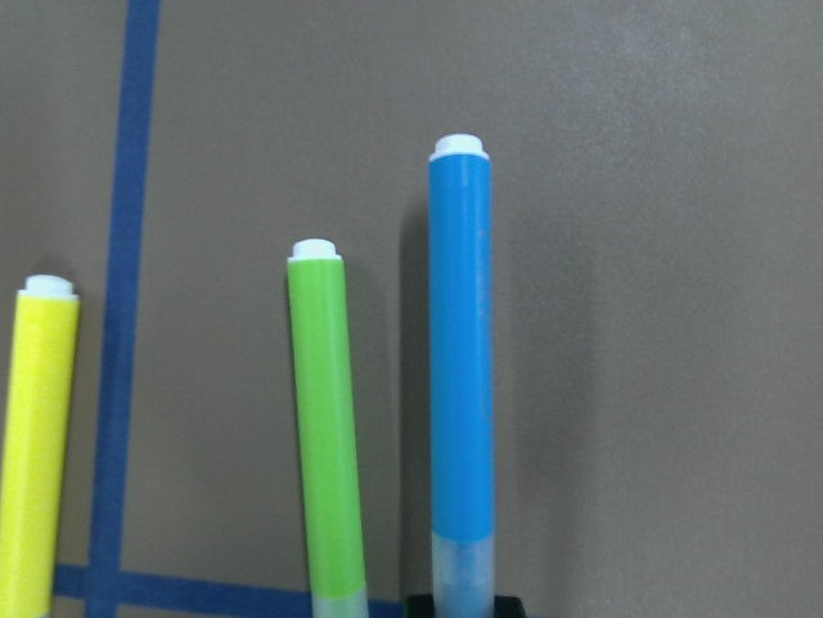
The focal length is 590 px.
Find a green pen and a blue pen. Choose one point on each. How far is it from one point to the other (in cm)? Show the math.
Green pen: at (315, 264), depth ~ 16.3 cm
Blue pen: at (458, 164), depth ~ 14.0 cm
Difference across the image ~ 4.3 cm
Depth difference = 16.3 - 14.0 = 2.3 cm
Straight-line distance = sqrt(difference across the image**2 + depth difference**2) = sqrt(4.3**2 + 2.3**2) = 4.9 cm
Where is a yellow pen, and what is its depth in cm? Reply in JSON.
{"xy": [46, 314], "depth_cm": 16.7}
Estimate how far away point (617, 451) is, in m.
0.171
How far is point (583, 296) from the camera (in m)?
0.172
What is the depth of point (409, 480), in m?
0.173
